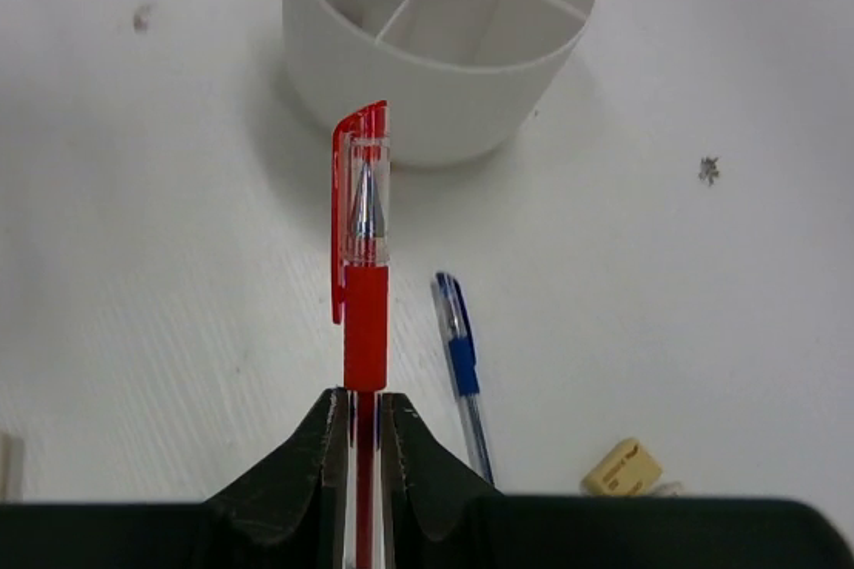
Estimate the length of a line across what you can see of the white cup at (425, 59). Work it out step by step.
Physical size: about 13.2 cm
Edge pixels: (285, 59), (564, 59)
Apparent size = 564 - 285 = 279 px
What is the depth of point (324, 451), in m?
0.104
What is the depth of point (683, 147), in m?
0.381
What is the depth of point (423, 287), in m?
0.317
